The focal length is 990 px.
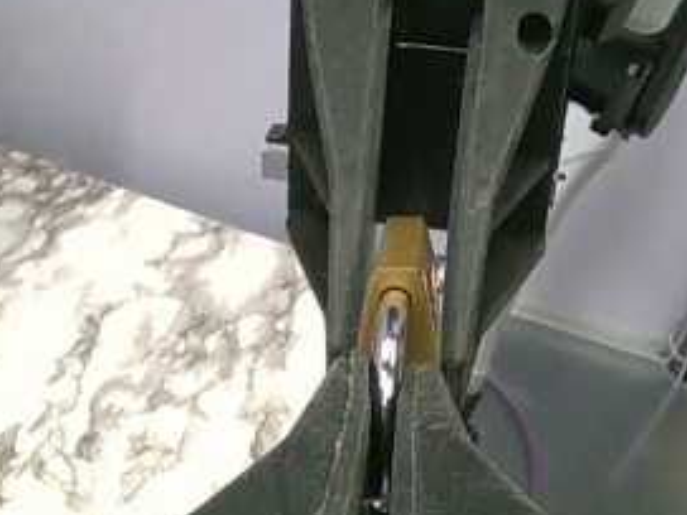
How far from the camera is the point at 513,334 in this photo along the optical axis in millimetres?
927

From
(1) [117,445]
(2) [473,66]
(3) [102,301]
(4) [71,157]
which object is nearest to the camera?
(2) [473,66]

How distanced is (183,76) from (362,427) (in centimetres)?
84.7

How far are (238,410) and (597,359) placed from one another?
35.2 centimetres

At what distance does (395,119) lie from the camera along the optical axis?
24.9 cm

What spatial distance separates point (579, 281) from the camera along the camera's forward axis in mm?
942

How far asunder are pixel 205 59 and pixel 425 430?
0.834 metres

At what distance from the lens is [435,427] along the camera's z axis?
4.46 inches

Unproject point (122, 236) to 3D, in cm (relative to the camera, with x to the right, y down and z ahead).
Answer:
(-19.6, -1.9, 90.9)

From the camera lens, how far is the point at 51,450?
714 millimetres

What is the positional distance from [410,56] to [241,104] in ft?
2.306

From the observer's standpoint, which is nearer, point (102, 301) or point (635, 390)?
point (102, 301)

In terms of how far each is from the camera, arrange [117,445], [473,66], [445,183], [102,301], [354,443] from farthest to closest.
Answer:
[102,301], [117,445], [445,183], [473,66], [354,443]

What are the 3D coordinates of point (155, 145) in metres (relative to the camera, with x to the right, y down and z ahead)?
(-0.180, -0.108, 0.978)

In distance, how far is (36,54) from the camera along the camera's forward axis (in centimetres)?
95.0

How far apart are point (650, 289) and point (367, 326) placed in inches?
32.36

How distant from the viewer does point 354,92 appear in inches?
8.35

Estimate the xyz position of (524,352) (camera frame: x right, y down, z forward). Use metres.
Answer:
(0.169, 0.088, 0.910)

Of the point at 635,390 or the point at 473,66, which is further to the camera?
the point at 635,390

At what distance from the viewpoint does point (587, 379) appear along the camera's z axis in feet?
2.954

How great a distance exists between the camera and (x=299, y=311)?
2.906 feet
